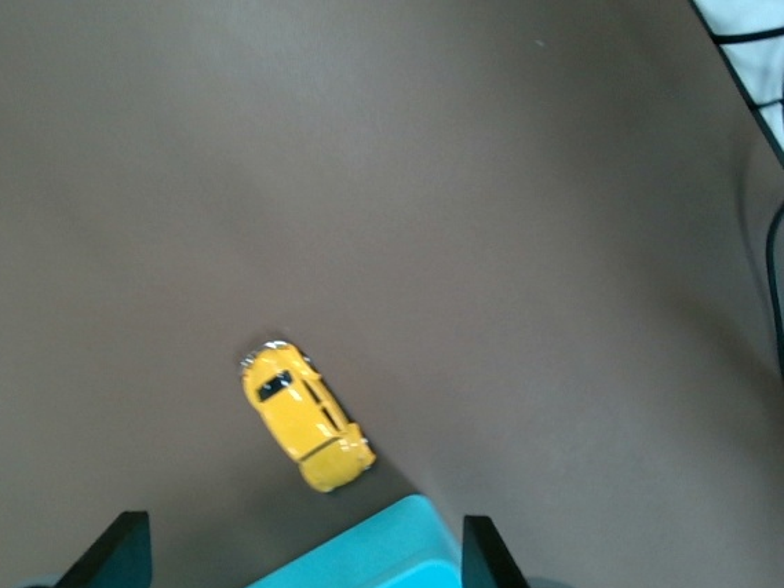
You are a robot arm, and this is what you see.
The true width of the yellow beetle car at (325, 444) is 0.04 m.
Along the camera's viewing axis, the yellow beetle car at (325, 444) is 0.34 m out.
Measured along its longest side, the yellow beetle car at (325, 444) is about 0.11 m.
